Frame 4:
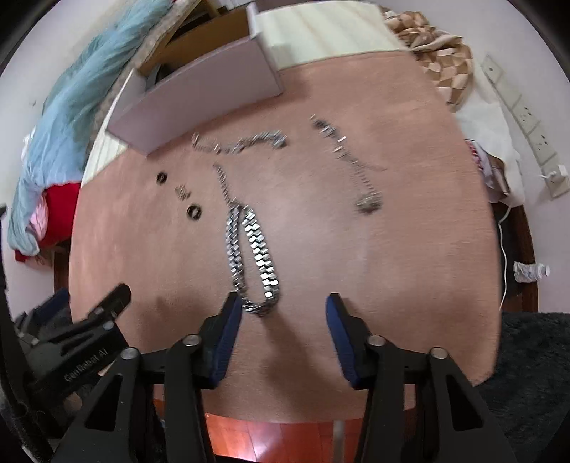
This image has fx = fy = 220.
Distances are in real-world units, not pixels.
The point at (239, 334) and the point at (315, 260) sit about 0.076 meters from each other.
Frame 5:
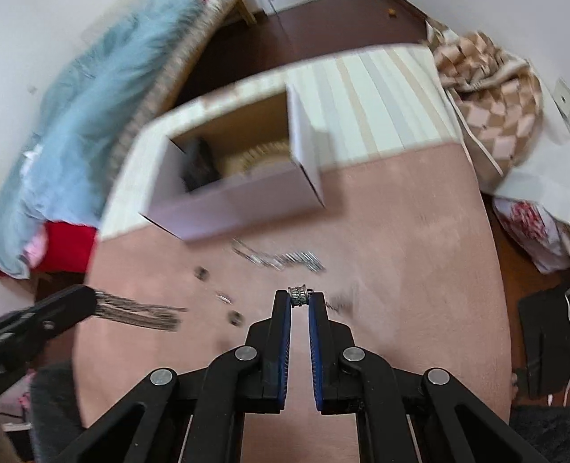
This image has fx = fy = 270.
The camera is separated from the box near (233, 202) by 0.255 meters.
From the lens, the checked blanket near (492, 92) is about 0.484 meters away.
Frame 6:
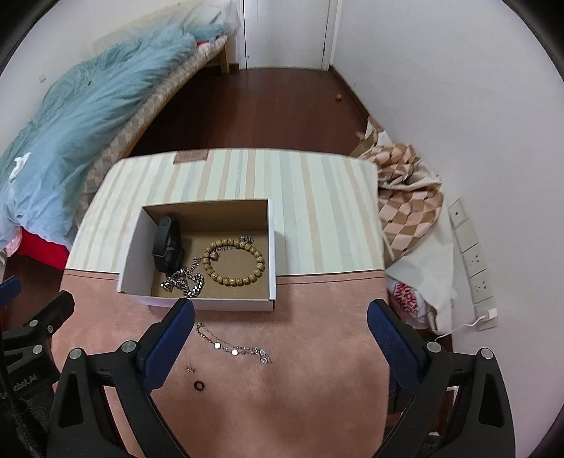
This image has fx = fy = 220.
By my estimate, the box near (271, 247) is 0.221 meters from the camera.
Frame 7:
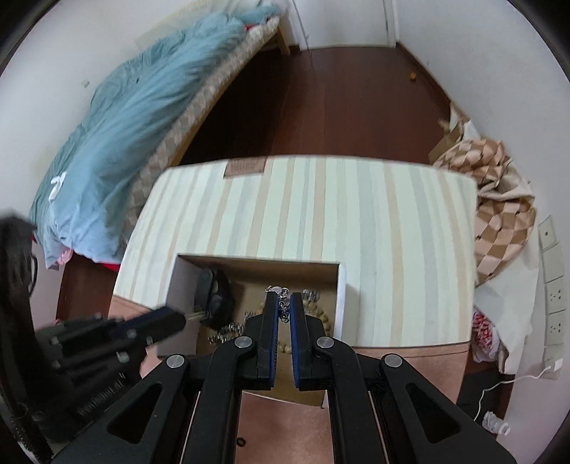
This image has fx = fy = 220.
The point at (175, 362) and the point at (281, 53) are 2.333 meters apart.
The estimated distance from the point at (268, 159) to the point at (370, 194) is 0.169 meters.
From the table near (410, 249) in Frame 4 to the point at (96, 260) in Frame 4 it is 0.350 meters.
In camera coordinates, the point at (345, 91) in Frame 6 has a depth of 1.468 meters.
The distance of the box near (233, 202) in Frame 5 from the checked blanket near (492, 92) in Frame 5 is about 0.703 meters.
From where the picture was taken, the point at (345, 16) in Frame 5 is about 1.343 meters away.
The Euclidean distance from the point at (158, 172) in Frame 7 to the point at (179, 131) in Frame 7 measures 0.143 meters.
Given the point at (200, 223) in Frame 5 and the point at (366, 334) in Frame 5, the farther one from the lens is the point at (200, 223) in Frame 5.
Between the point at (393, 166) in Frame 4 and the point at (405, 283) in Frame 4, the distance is 0.081 meters.
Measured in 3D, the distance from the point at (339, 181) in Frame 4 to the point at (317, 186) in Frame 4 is 0.016 meters.
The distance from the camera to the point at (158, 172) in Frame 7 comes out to 0.490 meters.
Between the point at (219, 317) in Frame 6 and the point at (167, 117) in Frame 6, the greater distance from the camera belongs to the point at (167, 117) in Frame 6.
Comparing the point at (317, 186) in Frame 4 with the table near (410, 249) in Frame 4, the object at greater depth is the point at (317, 186) in Frame 4.
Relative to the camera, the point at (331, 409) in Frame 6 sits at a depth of 0.199 meters.
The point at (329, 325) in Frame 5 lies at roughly 0.095 meters from the camera.
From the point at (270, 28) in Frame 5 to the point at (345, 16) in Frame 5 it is 0.587 meters.
